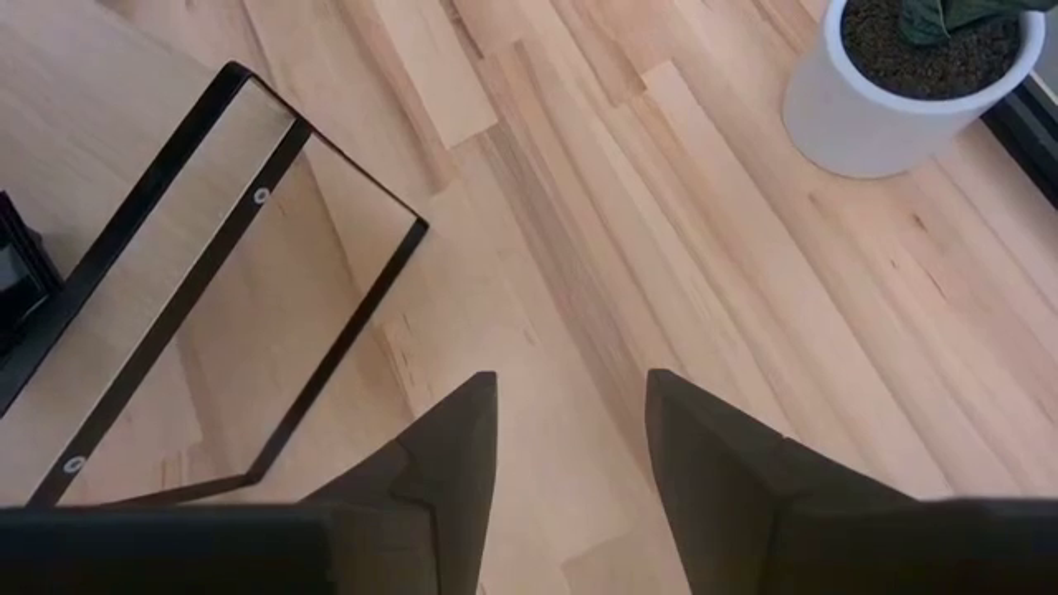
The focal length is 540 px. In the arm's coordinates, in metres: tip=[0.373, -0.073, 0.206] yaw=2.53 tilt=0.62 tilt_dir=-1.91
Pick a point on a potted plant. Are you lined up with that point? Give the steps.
Potted plant: at (916, 63)
Going straight down, the gripper lands at: (612, 417)
Error right in the image ≈ 0.156 m
Error up in the image ≈ 0.168 m
Image right, in the arm's axes = (cos(yaw), sin(yaw)) = (cos(2.53), sin(2.53)) = (-0.819, 0.574)
Image up, in the arm's axes = (-sin(yaw), cos(yaw)) = (-0.574, -0.819)
Move = error right * image right + error up * image up = 0.156 * (-0.819, 0.574) + 0.168 * (-0.574, -0.819) = (-0.224, -0.048) m
New position = tip + move = (0.373, -0.073) + (-0.224, -0.048) = (0.149, -0.121) m
Length of the move = sqrt((-0.224)^2 + (-0.048)^2) = 0.229 m
Lined up (within 0.02 m)? 0.229 >= 0.02, so no
